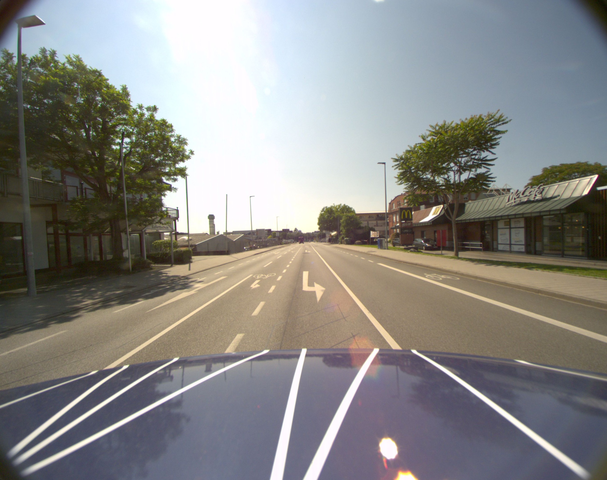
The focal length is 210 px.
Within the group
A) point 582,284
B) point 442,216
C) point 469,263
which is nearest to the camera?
point 582,284

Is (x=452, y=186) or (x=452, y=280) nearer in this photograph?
(x=452, y=280)

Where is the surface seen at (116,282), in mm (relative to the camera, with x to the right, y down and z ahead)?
(-8889, 1882, 10045)

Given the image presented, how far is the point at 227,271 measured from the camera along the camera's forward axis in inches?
501

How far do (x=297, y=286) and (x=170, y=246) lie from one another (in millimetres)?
13781

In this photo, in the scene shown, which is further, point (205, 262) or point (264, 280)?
point (205, 262)

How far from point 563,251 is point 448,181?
10729mm

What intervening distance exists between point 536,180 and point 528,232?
133ft

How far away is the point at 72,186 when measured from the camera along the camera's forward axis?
14.1m

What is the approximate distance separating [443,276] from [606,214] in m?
13.5

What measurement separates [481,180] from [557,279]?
302 inches

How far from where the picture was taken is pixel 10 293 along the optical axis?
8.52 m

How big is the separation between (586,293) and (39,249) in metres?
23.2

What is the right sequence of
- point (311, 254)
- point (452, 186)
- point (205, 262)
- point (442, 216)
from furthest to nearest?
point (442, 216)
point (311, 254)
point (205, 262)
point (452, 186)

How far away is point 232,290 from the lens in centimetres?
756

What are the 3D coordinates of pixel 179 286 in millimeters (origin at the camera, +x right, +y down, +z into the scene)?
(-5295, 1885, 9035)

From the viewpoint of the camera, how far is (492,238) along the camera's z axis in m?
20.5

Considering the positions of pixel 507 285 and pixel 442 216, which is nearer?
pixel 507 285

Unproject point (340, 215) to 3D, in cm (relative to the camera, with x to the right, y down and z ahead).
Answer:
(989, -747, 5934)

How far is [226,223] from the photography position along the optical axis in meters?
25.3

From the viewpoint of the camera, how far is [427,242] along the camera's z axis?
1055 inches

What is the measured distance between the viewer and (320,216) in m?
61.4

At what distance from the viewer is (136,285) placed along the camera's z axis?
30.5 ft
